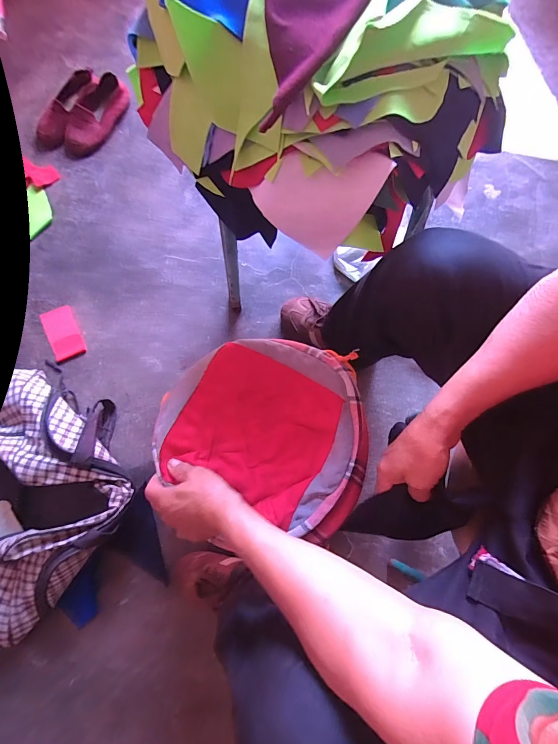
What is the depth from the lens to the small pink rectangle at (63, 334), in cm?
78.1
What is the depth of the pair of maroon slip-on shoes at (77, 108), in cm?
89.0
